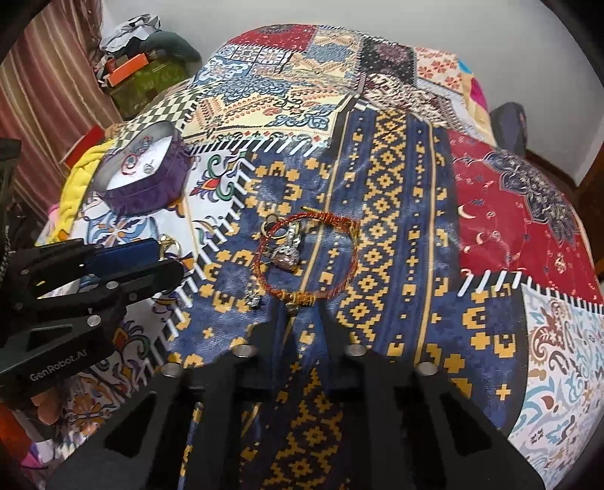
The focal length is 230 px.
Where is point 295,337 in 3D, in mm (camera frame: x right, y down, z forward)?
(1, 46, 115)

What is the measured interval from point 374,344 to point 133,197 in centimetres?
19.7

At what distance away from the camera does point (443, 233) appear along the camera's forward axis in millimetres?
117

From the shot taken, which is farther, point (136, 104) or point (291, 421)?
point (136, 104)

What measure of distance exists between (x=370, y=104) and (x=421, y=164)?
0.344ft

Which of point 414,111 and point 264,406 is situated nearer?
point 264,406

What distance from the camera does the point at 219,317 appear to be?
124mm

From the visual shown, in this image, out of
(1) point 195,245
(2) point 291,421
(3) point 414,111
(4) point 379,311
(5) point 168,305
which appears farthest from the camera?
(3) point 414,111

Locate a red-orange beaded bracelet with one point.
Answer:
(307, 258)

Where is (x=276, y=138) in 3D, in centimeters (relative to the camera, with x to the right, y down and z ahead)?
(-1.4, -8.5, 16.4)

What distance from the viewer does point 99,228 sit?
0.543 feet

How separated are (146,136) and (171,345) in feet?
0.690

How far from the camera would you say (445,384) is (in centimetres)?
5.4

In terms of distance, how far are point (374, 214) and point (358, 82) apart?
0.424m

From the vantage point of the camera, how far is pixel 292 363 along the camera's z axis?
105 millimetres

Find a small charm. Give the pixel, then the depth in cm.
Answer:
(254, 300), 12.9 cm

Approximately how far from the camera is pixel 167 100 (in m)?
0.245

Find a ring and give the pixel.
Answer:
(273, 228)

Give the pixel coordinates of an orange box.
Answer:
[125, 70]

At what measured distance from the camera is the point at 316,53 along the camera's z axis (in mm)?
429

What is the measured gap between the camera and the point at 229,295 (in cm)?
13.0
